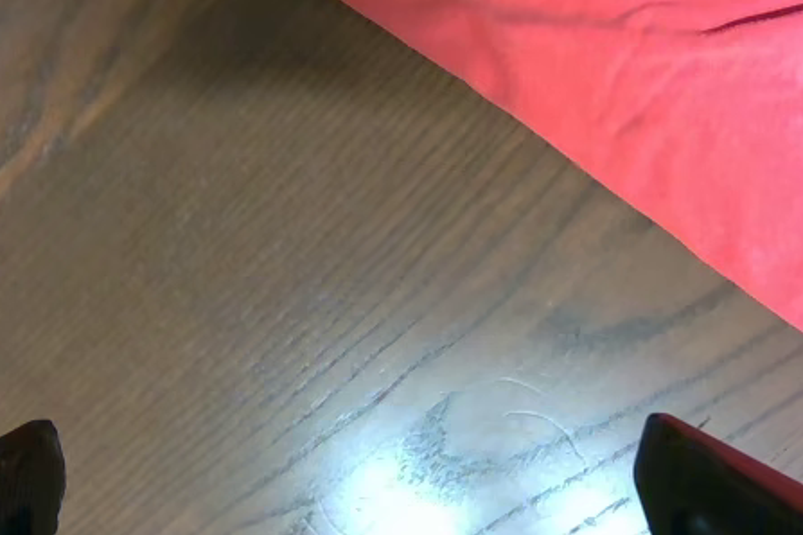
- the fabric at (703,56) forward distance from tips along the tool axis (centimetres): 15.1
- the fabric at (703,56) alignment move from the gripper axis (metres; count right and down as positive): (+0.130, -0.049)
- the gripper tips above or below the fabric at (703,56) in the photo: below
